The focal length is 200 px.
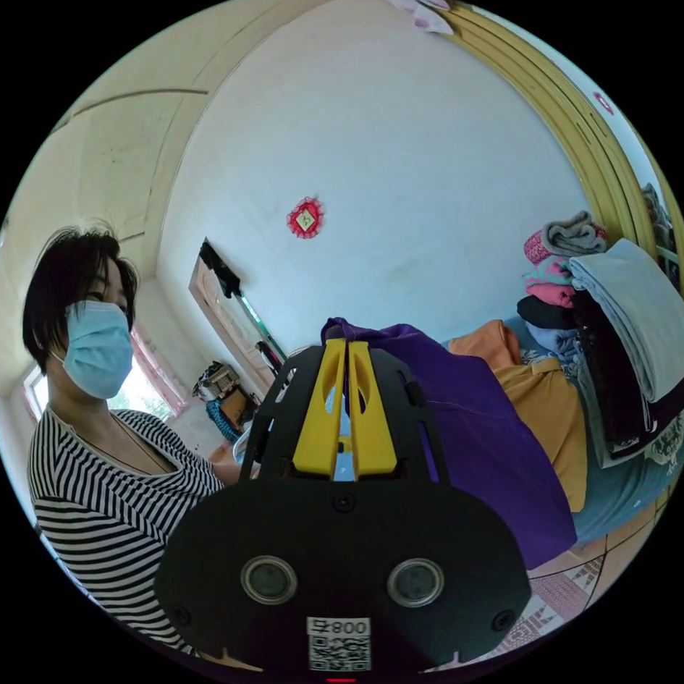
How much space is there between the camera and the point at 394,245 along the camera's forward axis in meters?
1.070

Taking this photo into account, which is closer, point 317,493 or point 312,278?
point 317,493

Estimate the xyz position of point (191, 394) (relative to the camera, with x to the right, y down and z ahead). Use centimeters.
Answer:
(-278.4, 94.7, 308.6)

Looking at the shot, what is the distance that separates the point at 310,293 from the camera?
1.536 meters

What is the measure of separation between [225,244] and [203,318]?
1.418m

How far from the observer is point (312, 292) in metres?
1.521

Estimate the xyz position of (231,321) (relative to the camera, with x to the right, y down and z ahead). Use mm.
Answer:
(-1398, -260, 2364)

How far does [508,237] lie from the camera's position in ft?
2.414

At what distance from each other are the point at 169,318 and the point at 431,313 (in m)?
4.196

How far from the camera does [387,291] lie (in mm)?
1242

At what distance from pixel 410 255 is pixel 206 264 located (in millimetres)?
1996

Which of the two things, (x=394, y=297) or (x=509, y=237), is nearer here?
(x=509, y=237)

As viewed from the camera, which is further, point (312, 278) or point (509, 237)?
point (312, 278)

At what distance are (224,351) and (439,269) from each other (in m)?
2.981

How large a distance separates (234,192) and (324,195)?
91.5 centimetres

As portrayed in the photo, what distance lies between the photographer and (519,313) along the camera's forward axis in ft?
2.464

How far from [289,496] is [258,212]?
70.33 inches

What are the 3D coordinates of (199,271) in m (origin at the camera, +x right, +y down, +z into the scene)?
(-1.802, -0.897, 2.117)

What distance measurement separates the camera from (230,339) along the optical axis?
106.28 inches

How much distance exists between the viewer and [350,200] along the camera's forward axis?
1.038 m

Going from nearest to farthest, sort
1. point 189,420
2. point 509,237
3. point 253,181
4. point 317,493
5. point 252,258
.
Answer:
1. point 317,493
2. point 509,237
3. point 253,181
4. point 252,258
5. point 189,420

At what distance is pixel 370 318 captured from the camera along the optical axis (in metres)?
1.407

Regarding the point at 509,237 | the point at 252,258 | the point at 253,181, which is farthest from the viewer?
the point at 252,258
